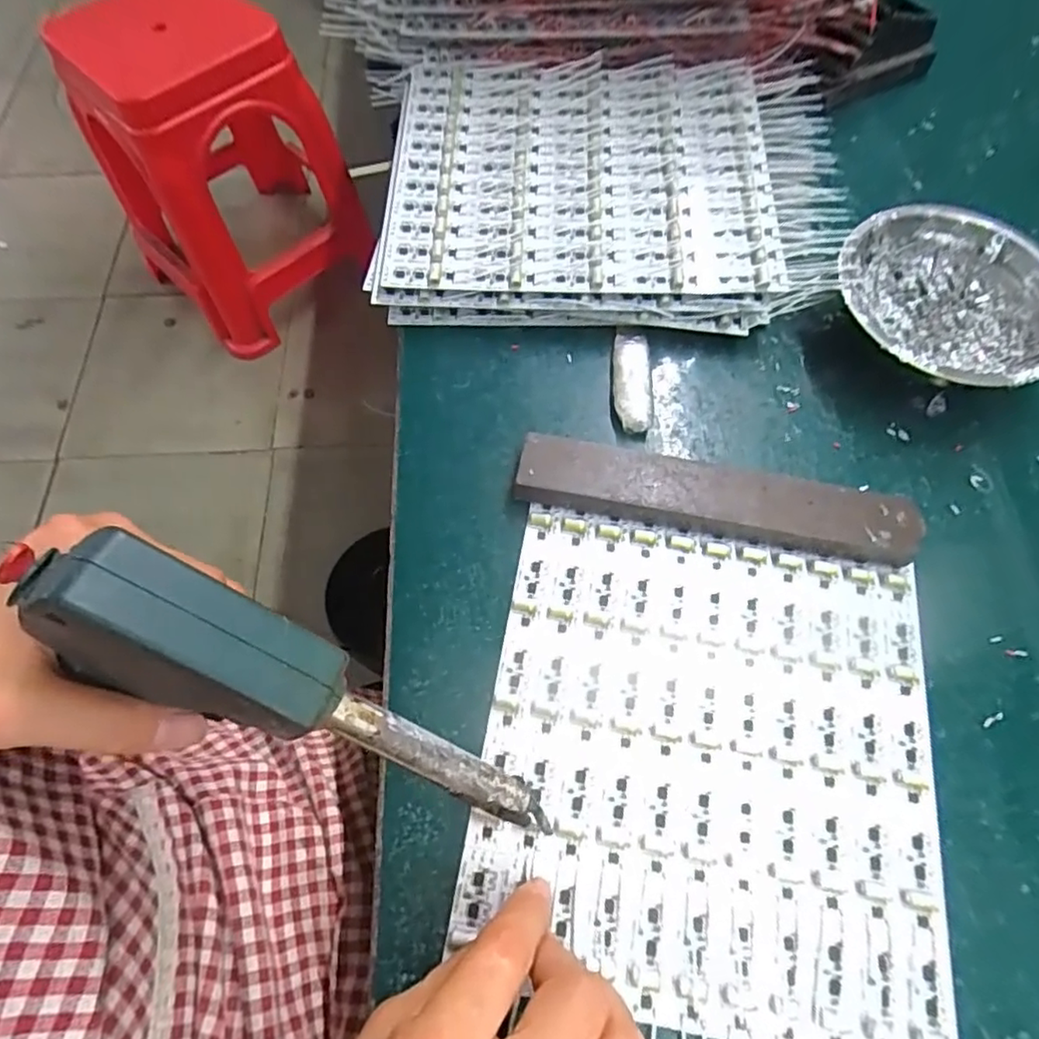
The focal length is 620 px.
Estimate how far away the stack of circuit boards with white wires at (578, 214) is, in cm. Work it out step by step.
Edges: (385, 198), (850, 214)
Real size: about 30.0 cm
Apparent size = sqrt((850 - 385)^2 + (214 - 198)^2) = 465 px
Depth = focal length * real size / apparent size = 620 * 30.0 / 465 = 40.0 cm
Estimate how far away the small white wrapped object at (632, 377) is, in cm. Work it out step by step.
Edges: (628, 329), (633, 436)
Real size: about 6.0 cm
Apparent size = sqrt((633 - 628)^2 + (436 - 329)^2) = 107 px
Depth = focal length * real size / apparent size = 620 * 6.0 / 107 = 34.8 cm
